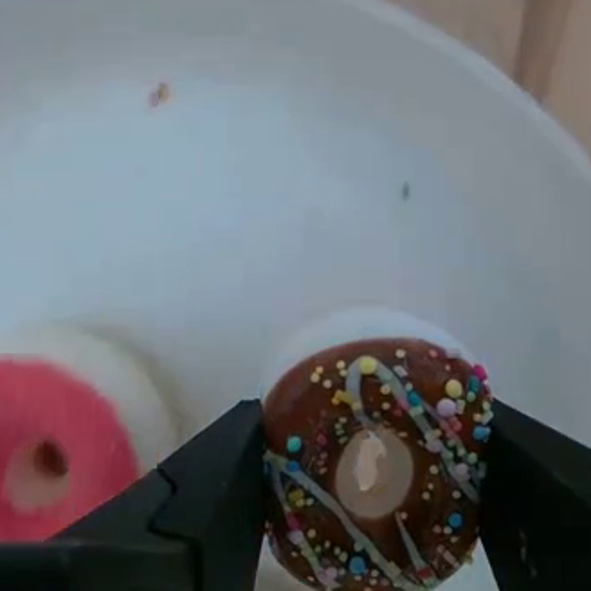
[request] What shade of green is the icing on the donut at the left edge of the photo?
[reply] That donut's icing is not green; it is pinkish red.
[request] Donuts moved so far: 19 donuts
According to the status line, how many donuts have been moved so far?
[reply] So far, 19 donuts have been moved.
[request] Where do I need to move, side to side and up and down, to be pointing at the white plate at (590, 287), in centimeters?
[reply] To face the white plate at (590, 287) head-on, the hand should translate 4.4 centimeters right and 2.1 centimeters up.
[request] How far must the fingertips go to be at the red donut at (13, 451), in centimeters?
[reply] From the end effector fingertips to the red donut at (13, 451) it is 6.4 centimeters.
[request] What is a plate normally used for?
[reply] A plate is normally used for holding and serving food.
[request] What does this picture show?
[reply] A black gripper is closed around a toy-like donut with brown icing and colorful sprinkles, with a pinkish-red iced donut beside it on a white, round-edged surface.
